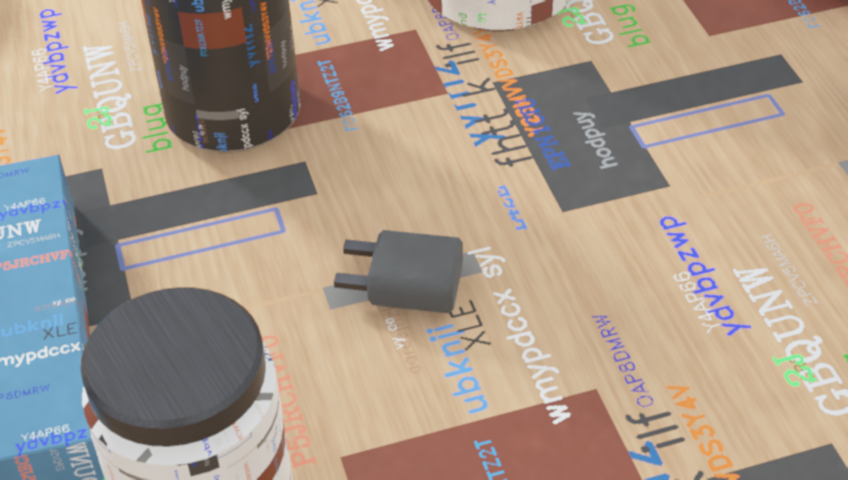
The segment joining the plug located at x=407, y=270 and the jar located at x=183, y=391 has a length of 17.8cm.
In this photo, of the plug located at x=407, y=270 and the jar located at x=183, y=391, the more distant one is the plug.
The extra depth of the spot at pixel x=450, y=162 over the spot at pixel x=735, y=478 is 14.0cm.
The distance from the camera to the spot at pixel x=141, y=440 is 49.7cm.
